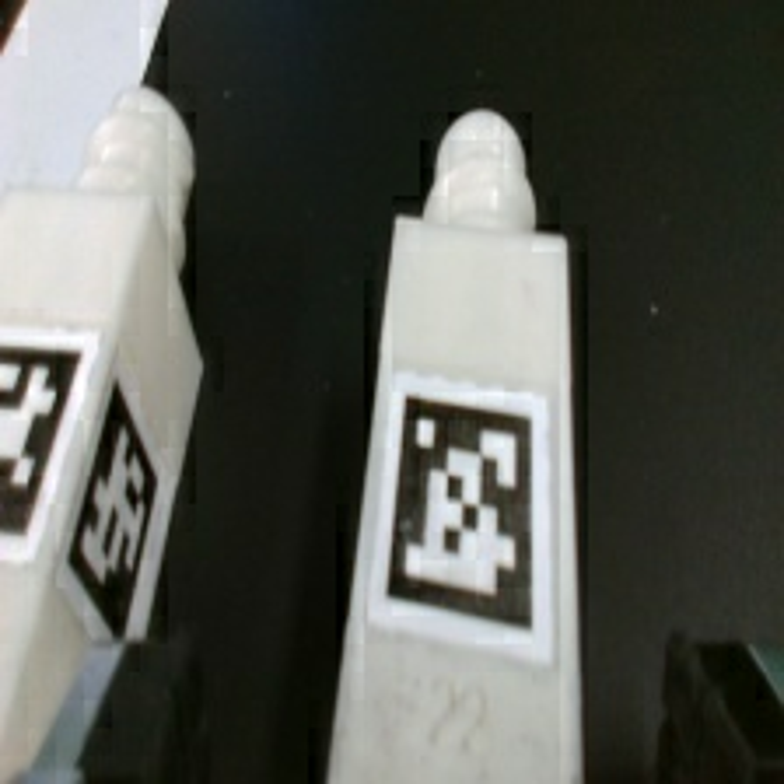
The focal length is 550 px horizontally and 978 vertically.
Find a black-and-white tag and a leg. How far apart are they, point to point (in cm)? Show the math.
Black-and-white tag: at (467, 498), depth ~ 7.8 cm
Leg: at (474, 316), depth ~ 8.9 cm
Difference across the image ~ 1.6 cm
Depth difference = 8.9 - 7.8 = 1.1 cm
Straight-line distance = sqrt(difference across the image**2 + depth difference**2) = sqrt(1.6**2 + 1.1**2) = 1.9 cm
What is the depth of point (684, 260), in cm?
13.1
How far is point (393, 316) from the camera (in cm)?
9.0
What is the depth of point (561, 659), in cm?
7.0
